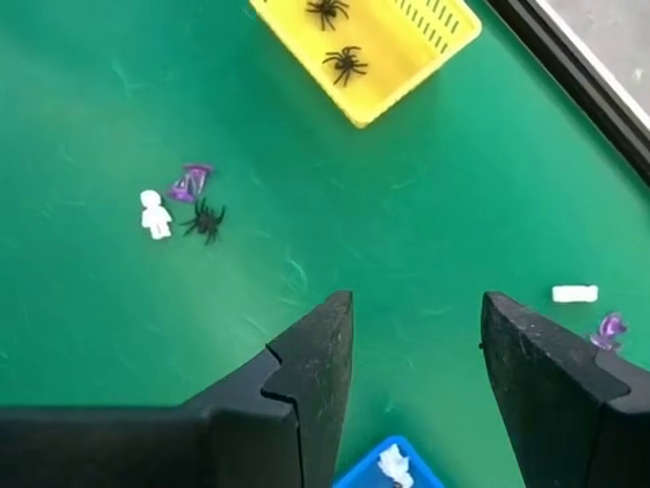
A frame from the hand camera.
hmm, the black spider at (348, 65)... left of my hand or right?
Going by the photo, left.

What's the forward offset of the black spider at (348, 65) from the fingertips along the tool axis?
27.4 cm more.

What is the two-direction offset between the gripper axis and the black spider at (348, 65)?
Shift 4.1 cm left and 6.3 cm up.

